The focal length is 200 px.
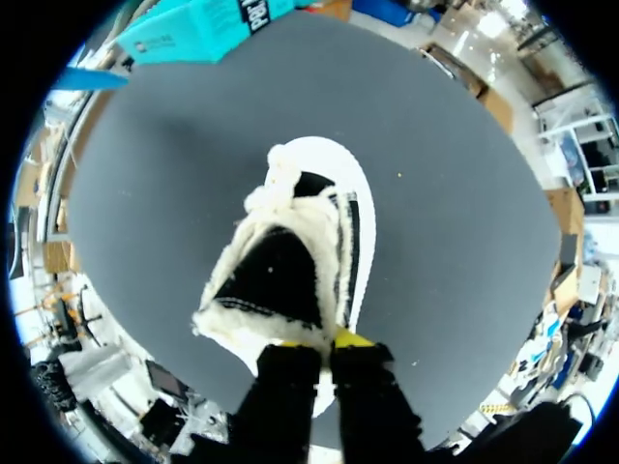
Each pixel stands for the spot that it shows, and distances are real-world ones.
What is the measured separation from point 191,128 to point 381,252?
295 millimetres

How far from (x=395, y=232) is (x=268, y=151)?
0.169 m

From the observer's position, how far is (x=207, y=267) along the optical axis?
0.683 feet

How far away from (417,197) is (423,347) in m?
0.198

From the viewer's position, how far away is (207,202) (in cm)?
20.3

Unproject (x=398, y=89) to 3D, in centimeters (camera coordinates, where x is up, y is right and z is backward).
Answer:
(22.1, 10.6, -20.4)

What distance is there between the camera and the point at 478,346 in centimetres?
23.7

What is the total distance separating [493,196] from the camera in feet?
0.727

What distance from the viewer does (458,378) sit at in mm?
239

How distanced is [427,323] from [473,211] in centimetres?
16.6

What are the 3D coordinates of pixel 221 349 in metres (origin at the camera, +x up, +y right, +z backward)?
(-0.132, -0.131, -0.215)

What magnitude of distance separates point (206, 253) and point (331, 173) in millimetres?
165

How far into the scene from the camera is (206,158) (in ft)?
0.654

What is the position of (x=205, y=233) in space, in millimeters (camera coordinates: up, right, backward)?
(16, -136, -206)

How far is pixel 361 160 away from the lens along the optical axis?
0.684 feet

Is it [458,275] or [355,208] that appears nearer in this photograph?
[355,208]

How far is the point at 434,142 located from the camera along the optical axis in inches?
8.34

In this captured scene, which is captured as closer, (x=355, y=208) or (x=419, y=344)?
(x=355, y=208)

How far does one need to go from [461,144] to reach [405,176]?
4.85 inches

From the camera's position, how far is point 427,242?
219 mm
